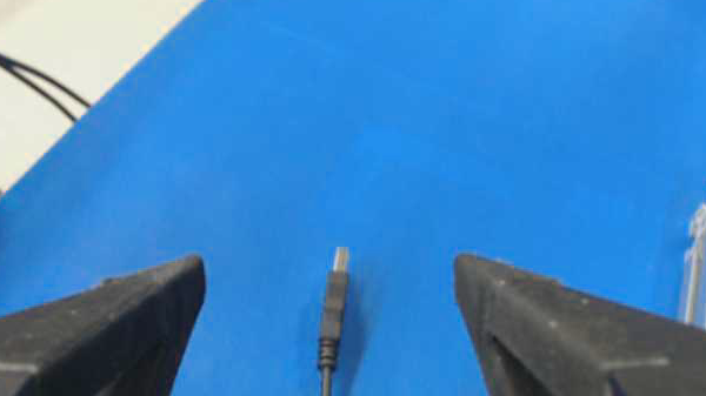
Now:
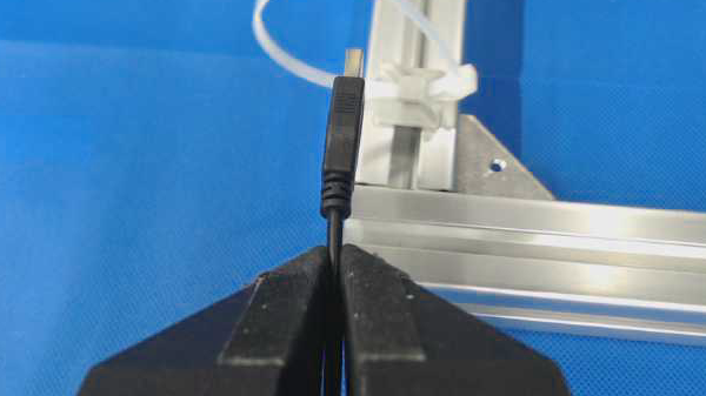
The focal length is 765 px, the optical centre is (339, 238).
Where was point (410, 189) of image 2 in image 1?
out of view
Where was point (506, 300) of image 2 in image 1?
out of view
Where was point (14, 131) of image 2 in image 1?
out of view
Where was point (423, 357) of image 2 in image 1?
on the gripper
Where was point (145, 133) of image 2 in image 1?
out of view
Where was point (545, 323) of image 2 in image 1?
out of view
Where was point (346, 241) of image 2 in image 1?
out of view
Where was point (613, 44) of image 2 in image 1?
out of view
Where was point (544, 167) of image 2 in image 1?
out of view
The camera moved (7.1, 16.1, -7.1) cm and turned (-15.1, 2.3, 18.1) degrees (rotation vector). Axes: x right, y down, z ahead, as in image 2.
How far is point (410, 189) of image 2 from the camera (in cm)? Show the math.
In image 1: out of view, so can't triangulate
Depth ≈ 22.0 cm
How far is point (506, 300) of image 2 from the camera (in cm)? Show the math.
In image 1: out of view, so can't triangulate
Depth ≈ 20.7 cm
